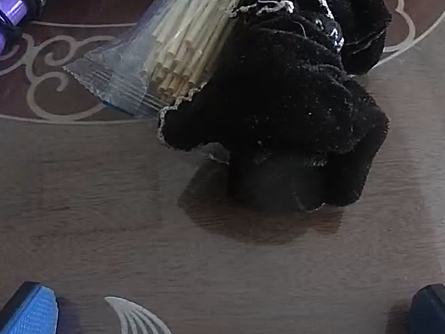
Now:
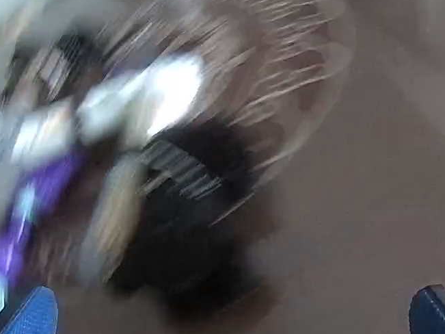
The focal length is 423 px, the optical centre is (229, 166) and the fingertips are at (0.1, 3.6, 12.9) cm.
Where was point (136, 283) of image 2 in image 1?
[203, 138]
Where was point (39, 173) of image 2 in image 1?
out of view
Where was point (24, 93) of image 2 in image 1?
out of view
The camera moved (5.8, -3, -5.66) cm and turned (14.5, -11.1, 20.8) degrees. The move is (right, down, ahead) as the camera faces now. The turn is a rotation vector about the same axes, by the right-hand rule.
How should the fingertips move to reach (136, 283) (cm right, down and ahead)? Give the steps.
Same point in image 1: (203, 138)
Lens distortion: small
Without the rotation = (203, 138) rotated by (-14.5, 11.1, -20.8) degrees = (295, 240)
Shift in x = 295 - 136 = 159 px
Pixels from centre = 295 - 229 = 66 px
Depth = (focal length * move right - pixels from centre * move ahead) / shift = (423 * 5.8 - 66 * (-5.66)) / 159 = (2453.4 - (-373.56)) / 159 = 2826.96 / 159 = 17.8 cm
Right of the camera: about -4.1 cm
Down from the camera: about 5.1 cm
Offset = (right, down, depth) - fingertips = (-4.1, 5.1, 17.8) - (0.1, 3.6, 12.9) = (-4.2, 1.5, 4.9) cm
If I closed now, would that point be between the fingertips? no
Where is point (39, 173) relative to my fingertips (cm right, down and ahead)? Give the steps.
Same point in image 1: out of view, so can't triangulate
Depth: about 26.3 cm
Right of the camera: about -12.7 cm
Down from the camera: about 0.5 cm
Offset = (right, down, depth) - fingertips = (-12.7, 0.5, 26.3) - (0.1, 3.6, 12.9) = (-12.8, -3.1, 13.4) cm
If I closed now, would that point be between the fingertips? no
